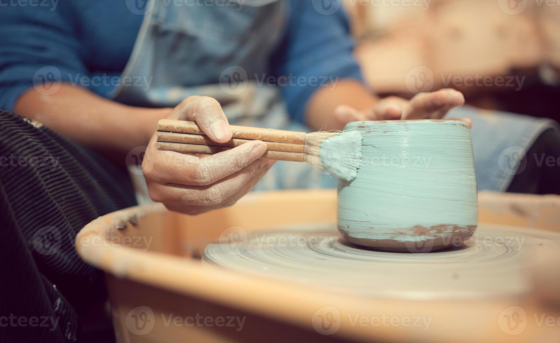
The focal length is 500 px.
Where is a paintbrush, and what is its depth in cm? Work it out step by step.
Position in the image: (276, 142)
Opposite edges: (157, 132), (360, 154)
Size in pixels = sqrt((360 - 157)^2 + (154 - 132)^2) = 204 px
True size: about 17.2 cm
Distance = focal length * true size / size in pixels = 500 * 17.2 / 204 = 42.2 cm
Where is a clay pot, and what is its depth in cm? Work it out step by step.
Position in the image: (410, 186)
Opposite edges: (351, 242), (469, 129)
Size in pixels = sqrt((469 - 351)^2 + (242 - 129)^2) = 163 px
True size: about 13.2 cm
Distance = focal length * true size / size in pixels = 500 * 13.2 / 163 = 40.5 cm
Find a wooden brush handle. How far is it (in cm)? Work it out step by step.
Position in the image: (240, 135)
Opposite edges: (157, 135), (304, 146)
Size in pixels = sqrt((304 - 157)^2 + (146 - 135)^2) = 147 px
True size: about 12.3 cm
Distance = focal length * true size / size in pixels = 500 * 12.3 / 147 = 41.8 cm
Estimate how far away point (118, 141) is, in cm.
57.2
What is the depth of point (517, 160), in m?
0.592
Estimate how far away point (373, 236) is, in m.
0.411
